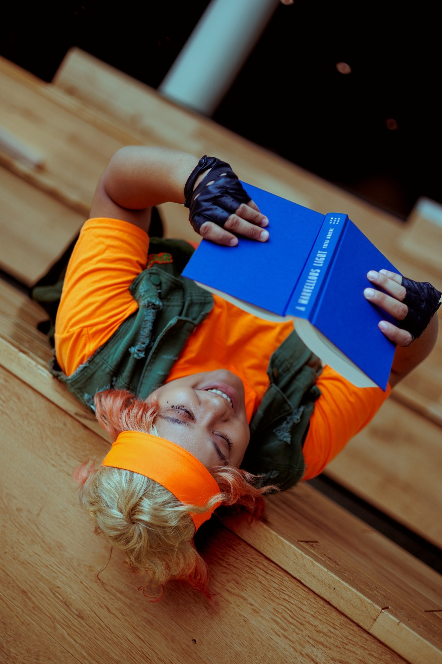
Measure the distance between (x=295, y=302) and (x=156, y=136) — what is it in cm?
120

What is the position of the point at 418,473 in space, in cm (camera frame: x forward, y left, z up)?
(127, -56, -40)

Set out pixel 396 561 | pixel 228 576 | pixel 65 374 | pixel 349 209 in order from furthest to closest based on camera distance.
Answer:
pixel 349 209, pixel 396 561, pixel 65 374, pixel 228 576

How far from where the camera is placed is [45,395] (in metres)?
0.86

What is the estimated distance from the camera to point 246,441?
84 centimetres

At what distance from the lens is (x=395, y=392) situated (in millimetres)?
1269

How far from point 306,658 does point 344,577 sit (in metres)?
0.13

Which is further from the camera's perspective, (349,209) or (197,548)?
(349,209)

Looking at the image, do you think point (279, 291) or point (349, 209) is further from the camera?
point (349, 209)

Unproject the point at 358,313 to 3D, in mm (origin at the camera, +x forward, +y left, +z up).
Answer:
(608, -185, 25)

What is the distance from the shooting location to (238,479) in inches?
30.3

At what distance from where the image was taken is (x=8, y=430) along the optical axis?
33.1 inches

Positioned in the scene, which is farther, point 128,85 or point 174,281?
point 128,85

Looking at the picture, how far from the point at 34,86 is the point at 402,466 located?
66.1 inches

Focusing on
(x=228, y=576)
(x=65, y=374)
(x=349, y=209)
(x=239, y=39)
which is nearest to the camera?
(x=228, y=576)

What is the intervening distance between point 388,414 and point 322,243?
82 centimetres

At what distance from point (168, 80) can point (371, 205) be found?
0.93 metres

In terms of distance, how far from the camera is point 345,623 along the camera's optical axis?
670 millimetres

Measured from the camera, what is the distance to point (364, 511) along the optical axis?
4.44 feet

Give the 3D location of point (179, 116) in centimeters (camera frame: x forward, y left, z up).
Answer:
(155, 14, 74)

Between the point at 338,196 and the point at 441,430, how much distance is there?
2.52 ft

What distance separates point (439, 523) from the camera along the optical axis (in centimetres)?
126

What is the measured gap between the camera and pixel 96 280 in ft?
2.97
